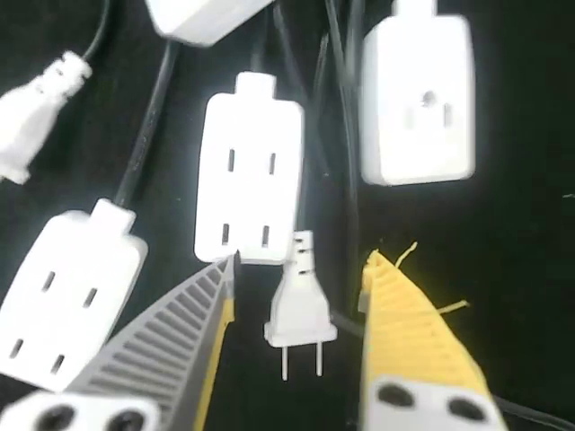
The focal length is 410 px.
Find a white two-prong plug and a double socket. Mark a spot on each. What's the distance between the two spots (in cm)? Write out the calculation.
White two-prong plug: pixel (299, 306), depth ≈ 13.4 cm
Double socket: pixel (248, 185), depth ≈ 11.6 cm
Gap across the image ≈ 4.2 cm
Depth gap = 13.4 − 11.6 = 1.8 cm
Total distance = √(gap across the image² + depth gap²) = √(4.2² + 1.8²) = 4.6 cm
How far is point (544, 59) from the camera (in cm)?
14.1
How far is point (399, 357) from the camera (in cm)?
8.6
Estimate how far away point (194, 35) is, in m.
0.105
